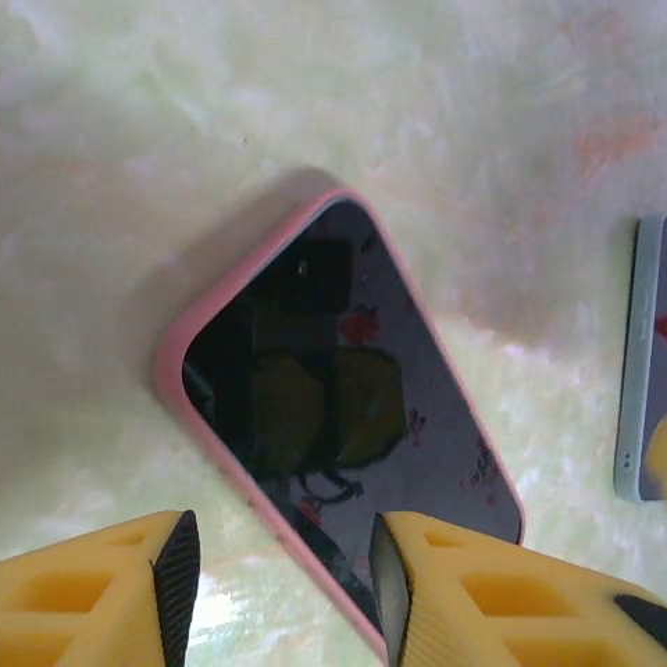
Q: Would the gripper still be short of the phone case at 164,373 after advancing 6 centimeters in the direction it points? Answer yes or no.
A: no
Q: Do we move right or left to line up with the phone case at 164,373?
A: left
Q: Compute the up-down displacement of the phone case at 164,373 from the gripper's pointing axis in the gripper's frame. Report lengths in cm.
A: 0.7 centimeters up
